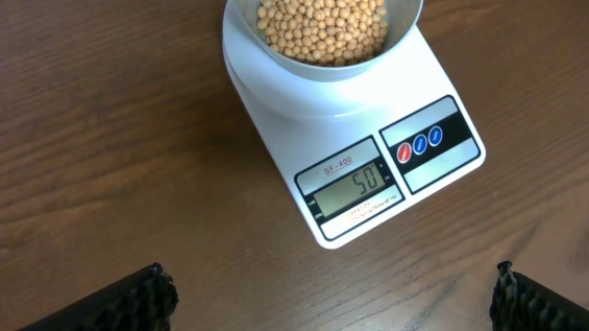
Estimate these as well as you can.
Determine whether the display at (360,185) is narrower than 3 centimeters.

Yep

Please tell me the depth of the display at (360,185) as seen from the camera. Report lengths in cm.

The estimated depth of the display at (360,185) from the camera is 25.3 centimeters.

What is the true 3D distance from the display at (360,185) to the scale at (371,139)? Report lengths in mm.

The scale at (371,139) lies at a distance from the display at (360,185) of about 36 millimeters.

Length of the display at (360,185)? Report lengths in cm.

A ruler laid along the display at (360,185) would read about 5.1 centimeters.

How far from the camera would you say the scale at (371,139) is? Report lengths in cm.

The scale at (371,139) lies at roughly 25.6 centimeters from the camera.

